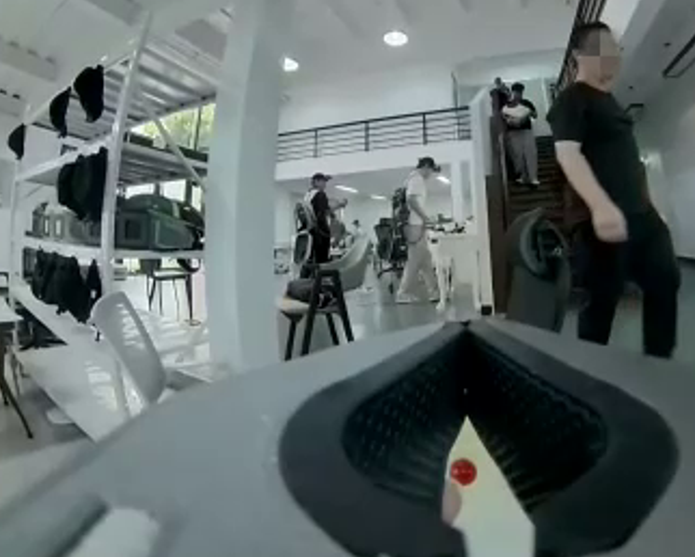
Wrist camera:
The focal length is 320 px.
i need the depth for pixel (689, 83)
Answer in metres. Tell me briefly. Pixel (689, 83) lies at roughly 1.689 m from the camera.
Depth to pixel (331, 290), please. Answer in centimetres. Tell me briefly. The estimated depth of pixel (331, 290) from the camera is 171.2 cm.
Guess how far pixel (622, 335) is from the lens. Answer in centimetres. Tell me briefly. From the viewpoint of this photo, pixel (622, 335) is 168.0 cm away.
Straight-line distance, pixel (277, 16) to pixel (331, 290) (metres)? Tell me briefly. The segment joining pixel (277, 16) and pixel (331, 290) has a length of 1.455 m.
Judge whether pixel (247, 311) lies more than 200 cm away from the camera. no
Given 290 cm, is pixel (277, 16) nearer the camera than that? yes
